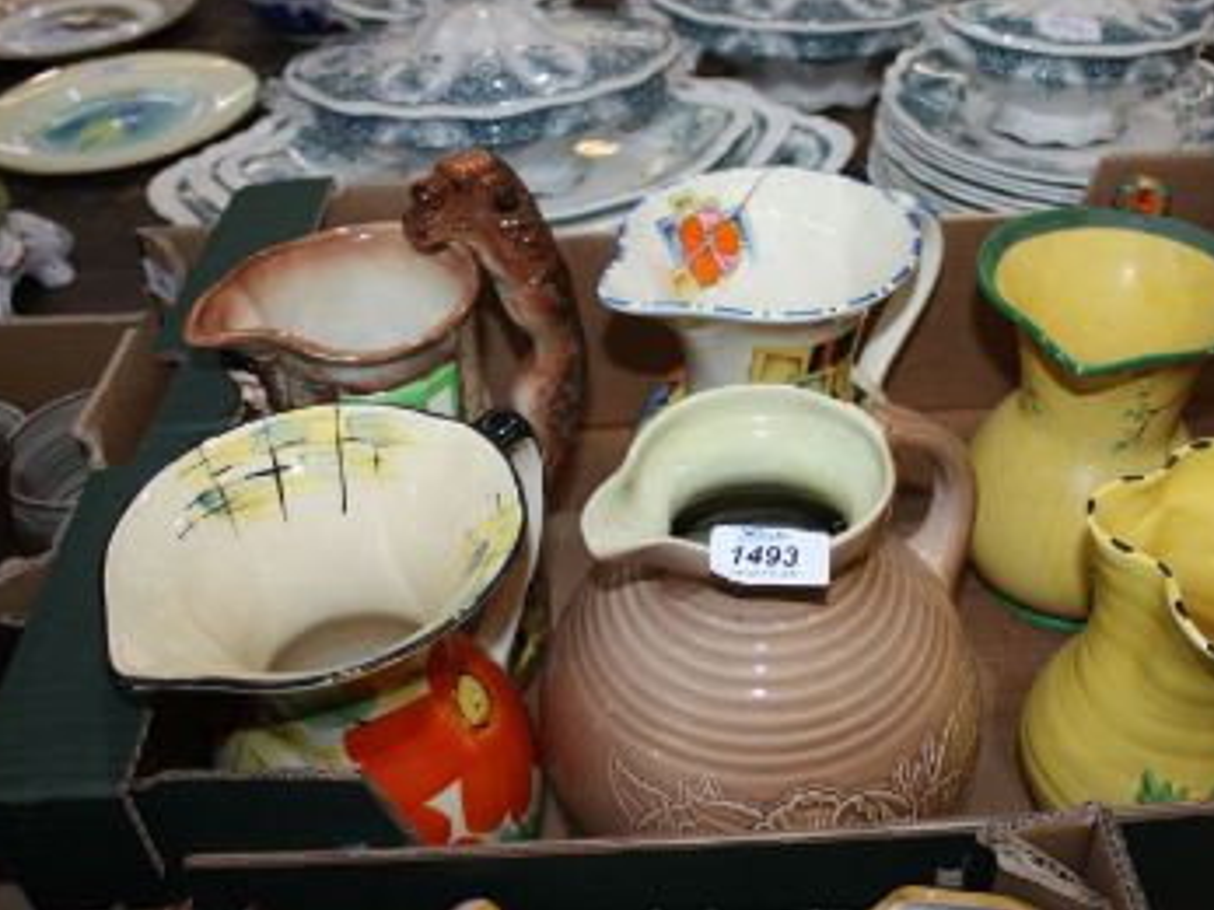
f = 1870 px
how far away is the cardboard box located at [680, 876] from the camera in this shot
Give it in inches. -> Around 29.1in.
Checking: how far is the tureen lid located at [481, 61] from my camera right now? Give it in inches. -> 43.2in, roughly.
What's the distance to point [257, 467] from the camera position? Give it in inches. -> I'd estimate 30.8in.
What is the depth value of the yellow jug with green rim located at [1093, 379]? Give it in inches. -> The camera is 34.4in from the yellow jug with green rim located at [1093, 379].
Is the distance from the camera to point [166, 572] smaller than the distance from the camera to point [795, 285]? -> Yep.
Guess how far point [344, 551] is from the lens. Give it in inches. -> Roughly 31.3in from the viewpoint.
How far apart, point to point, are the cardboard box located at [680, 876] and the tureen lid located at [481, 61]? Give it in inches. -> Somewhere around 21.4in.
